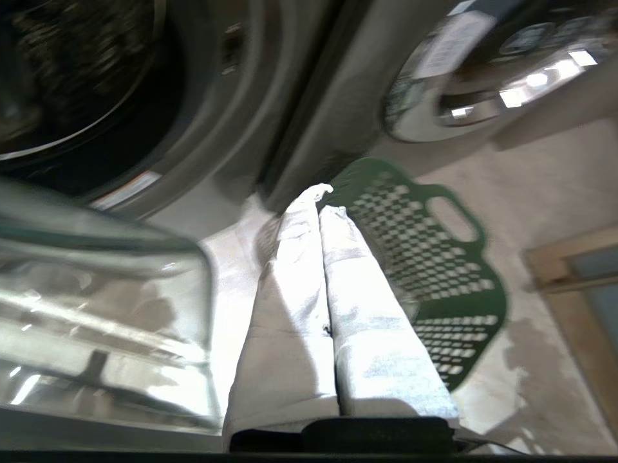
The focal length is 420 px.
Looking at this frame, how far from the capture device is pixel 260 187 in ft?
2.299

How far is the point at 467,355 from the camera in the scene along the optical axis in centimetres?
74.2

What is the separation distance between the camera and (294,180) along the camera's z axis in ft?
2.334

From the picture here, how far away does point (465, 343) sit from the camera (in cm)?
78.1

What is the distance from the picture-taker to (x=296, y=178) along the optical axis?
0.706m

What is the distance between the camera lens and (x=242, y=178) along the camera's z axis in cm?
61.2

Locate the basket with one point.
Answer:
[446,270]

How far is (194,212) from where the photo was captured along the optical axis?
64.2 centimetres
